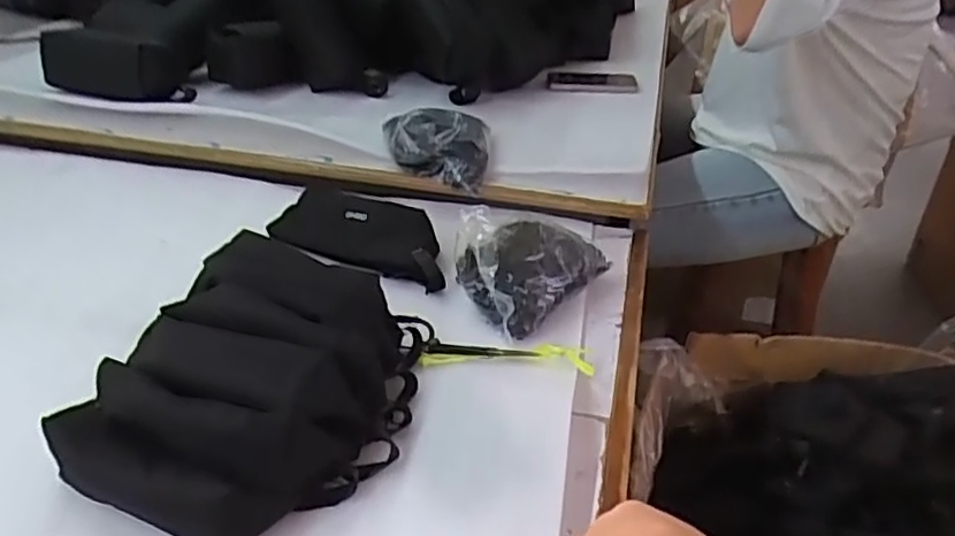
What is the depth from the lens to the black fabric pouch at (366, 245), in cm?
77.9
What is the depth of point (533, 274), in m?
0.68
